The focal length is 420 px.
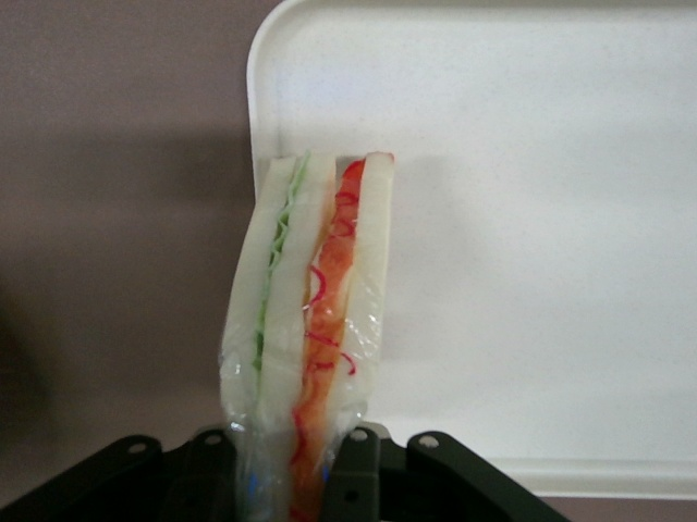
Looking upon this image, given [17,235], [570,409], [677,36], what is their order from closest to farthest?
1. [677,36]
2. [17,235]
3. [570,409]

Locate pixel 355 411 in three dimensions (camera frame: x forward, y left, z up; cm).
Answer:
(11.9, -0.1, -4.1)

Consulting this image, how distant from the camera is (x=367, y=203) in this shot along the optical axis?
0.154m

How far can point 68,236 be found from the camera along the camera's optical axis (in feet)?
0.724

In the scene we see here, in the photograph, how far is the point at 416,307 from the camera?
227 millimetres

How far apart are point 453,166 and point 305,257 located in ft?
0.322

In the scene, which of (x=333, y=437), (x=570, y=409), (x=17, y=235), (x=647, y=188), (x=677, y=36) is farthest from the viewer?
(x=570, y=409)

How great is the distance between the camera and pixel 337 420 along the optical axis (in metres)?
0.114

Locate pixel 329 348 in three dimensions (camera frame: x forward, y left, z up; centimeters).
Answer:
(12.2, 0.6, -2.4)

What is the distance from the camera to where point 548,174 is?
20.0cm

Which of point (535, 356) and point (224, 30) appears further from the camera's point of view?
point (535, 356)

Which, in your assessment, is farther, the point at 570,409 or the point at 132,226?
the point at 570,409

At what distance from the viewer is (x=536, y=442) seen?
0.258 meters

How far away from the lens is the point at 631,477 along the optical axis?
0.262 meters

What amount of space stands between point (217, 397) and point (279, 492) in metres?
0.163

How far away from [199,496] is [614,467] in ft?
0.903

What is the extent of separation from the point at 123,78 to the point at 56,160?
0.180ft

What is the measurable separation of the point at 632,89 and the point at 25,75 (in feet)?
0.896

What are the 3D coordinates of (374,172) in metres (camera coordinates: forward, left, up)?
(0.165, -0.009, 0.037)

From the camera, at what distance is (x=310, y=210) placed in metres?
0.153

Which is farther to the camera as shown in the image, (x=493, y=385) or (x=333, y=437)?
(x=493, y=385)

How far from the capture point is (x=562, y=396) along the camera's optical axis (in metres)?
0.245

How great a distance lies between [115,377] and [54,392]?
1.66 inches
